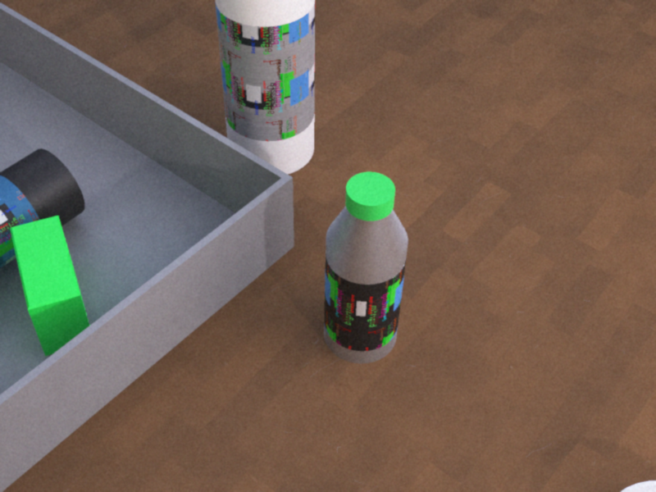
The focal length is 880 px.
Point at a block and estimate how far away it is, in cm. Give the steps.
Pixel: (49, 283)
Endpoints: (24, 292), (76, 278)
Size in the image = √((76 - 24)² + (292 - 278)²) = 54 px
True size ≈ 3.4 cm
Depth = focal length · true size / size in the image = 880 · 3.4 / 54 = 55.4 cm
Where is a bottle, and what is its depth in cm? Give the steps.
Pixel: (364, 271)
Endpoints: (326, 264), (404, 271)
Size in the image = √((404 - 326)² + (271 - 264)²) = 78 px
True size ≈ 5.1 cm
Depth = focal length · true size / size in the image = 880 · 5.1 / 78 = 57.5 cm
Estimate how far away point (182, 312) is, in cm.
61.9
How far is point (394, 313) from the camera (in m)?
0.600
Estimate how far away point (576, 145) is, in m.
0.791
